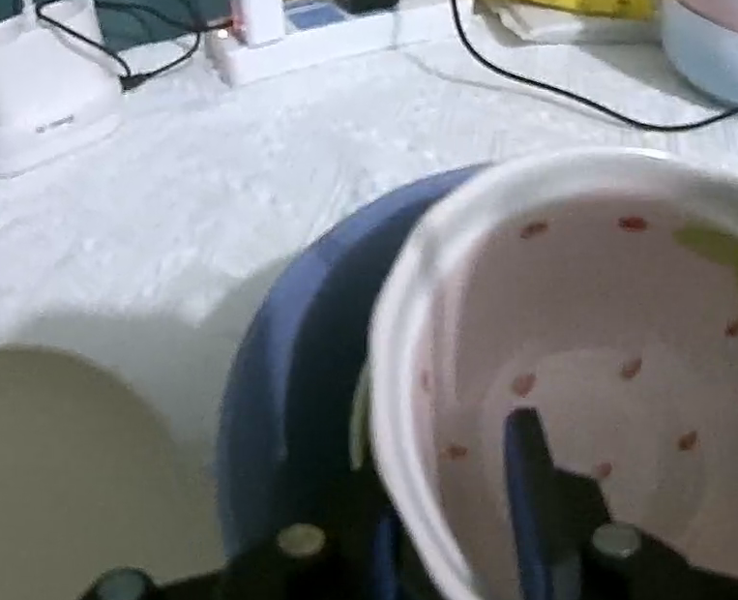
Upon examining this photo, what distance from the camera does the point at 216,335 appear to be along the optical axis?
0.773 feet

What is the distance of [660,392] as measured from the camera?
144mm

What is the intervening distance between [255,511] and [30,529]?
124mm

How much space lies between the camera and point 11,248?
0.274 m

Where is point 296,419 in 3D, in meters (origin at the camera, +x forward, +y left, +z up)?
(0.120, 0.015, -0.024)

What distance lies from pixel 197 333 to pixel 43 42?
9.21 inches

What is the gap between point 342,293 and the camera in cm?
14.2

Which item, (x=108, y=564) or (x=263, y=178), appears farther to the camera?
(x=263, y=178)

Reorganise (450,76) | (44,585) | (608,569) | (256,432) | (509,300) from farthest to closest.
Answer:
1. (450,76)
2. (44,585)
3. (509,300)
4. (256,432)
5. (608,569)

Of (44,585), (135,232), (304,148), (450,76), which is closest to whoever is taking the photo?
(44,585)

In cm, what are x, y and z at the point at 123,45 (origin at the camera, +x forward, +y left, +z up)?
(40.0, 19.4, 19.0)

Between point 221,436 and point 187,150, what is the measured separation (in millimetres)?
245

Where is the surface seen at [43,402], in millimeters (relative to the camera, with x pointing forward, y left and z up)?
(181, 113, -35)

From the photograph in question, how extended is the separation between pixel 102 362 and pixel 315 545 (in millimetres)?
181

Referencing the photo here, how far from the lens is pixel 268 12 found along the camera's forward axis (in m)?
0.339

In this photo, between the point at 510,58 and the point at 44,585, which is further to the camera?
the point at 510,58

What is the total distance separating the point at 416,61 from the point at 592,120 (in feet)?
0.416

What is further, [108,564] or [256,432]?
[108,564]

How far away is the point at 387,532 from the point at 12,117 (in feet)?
1.232

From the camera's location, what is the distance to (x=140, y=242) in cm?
27.3

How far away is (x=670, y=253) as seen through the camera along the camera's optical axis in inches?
5.41

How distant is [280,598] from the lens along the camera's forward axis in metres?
0.069

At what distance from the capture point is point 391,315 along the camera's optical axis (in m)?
0.098
